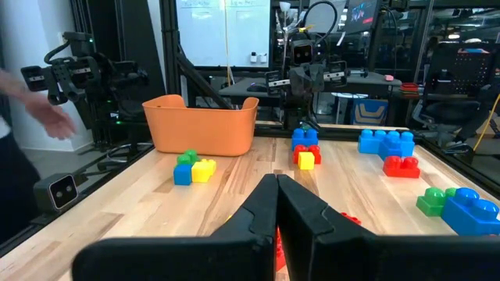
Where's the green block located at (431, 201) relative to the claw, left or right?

right

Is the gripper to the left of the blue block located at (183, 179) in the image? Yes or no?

No.

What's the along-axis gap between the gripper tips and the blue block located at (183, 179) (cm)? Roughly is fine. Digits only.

33

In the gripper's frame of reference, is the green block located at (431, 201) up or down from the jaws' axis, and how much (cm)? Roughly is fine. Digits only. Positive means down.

18

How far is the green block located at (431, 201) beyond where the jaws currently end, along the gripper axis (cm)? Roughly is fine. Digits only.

25

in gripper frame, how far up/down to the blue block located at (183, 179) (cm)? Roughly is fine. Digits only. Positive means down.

18

